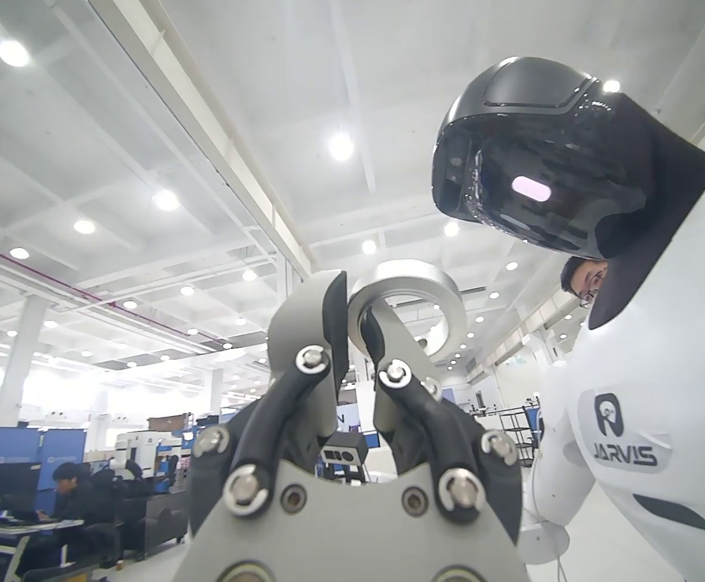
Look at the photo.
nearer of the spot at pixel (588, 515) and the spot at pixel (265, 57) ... The spot at pixel (588, 515)
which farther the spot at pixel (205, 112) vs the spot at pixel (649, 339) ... The spot at pixel (205, 112)
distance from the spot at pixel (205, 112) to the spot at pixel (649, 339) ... 16 feet
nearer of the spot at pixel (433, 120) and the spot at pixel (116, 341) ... The spot at pixel (433, 120)
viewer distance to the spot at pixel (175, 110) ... 11 feet
